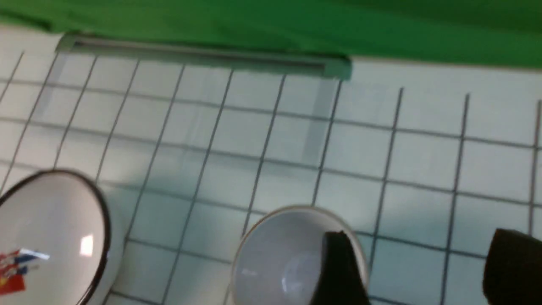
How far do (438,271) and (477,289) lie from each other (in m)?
0.025

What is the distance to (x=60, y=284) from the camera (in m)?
0.270

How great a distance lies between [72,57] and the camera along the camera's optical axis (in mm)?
366

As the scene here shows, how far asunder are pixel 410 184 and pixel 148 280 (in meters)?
0.204

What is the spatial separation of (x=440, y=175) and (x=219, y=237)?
0.534ft

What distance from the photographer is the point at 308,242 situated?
271mm

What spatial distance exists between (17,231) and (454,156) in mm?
318

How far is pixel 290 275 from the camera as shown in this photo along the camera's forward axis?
0.877 ft

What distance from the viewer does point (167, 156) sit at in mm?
314

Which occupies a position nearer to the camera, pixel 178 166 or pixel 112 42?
pixel 178 166

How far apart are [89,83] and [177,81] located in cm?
8.8

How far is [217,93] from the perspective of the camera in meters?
0.320

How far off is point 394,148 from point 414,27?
9.2cm

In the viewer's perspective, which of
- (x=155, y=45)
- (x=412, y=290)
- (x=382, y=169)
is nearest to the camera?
(x=412, y=290)

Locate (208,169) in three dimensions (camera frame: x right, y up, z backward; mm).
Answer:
(-56, -8, -303)

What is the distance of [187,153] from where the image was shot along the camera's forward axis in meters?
0.311

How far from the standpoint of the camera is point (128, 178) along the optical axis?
0.317 m

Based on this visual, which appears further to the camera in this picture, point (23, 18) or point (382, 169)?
point (23, 18)

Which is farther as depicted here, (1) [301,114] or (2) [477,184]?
(1) [301,114]

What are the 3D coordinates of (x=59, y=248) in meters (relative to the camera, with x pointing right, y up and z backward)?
(-0.161, -0.065, -0.284)

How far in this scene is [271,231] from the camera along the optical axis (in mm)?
279

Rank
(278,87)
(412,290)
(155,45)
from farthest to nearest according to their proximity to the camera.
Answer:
(155,45)
(278,87)
(412,290)

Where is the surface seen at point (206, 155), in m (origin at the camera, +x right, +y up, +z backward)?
(-0.058, 0.003, -0.307)
